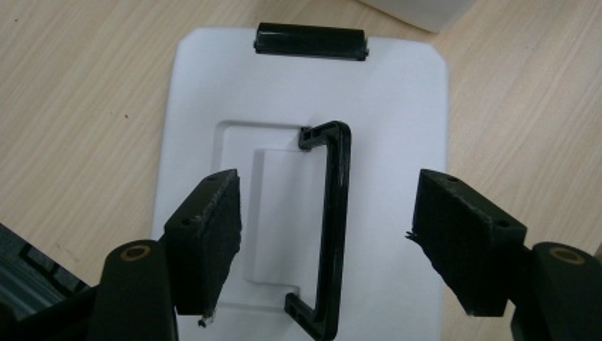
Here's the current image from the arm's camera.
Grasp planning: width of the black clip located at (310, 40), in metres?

~0.019 m

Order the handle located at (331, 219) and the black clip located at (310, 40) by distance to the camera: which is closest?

The handle

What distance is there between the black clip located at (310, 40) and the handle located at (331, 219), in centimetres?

~11.4 cm

